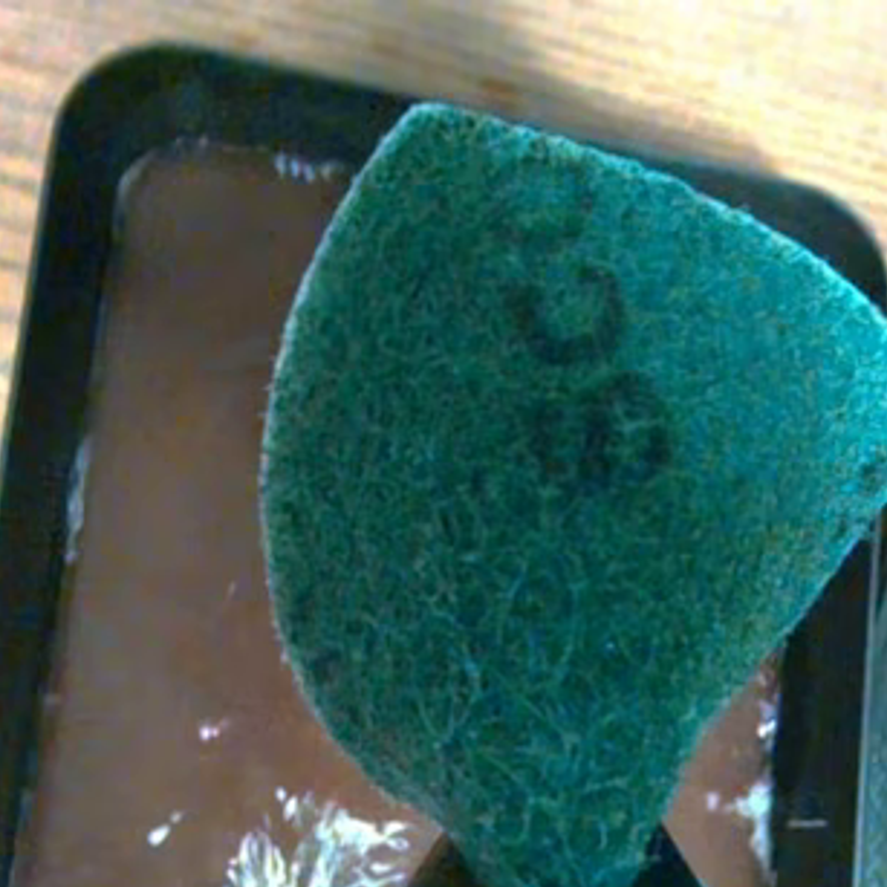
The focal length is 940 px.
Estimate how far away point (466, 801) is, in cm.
7.7
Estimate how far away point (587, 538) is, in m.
0.079
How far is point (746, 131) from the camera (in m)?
0.269
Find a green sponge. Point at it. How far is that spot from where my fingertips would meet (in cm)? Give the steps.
Where the fingertips would meet: pixel (545, 853), depth ≈ 9.5 cm
Green sponge: pixel (608, 414), depth ≈ 8.0 cm
Forward = object depth − fingertip depth = 8.0 − 9.5 = -1.5 cm
Right of the fingertips ≈ 0.6 cm
Down from the fingertips ≈ -4.3 cm
Total distance = √(forward² + right² + down²) = √((-1.5)² + 0.6² + (-4.3)²) = 4.6 cm
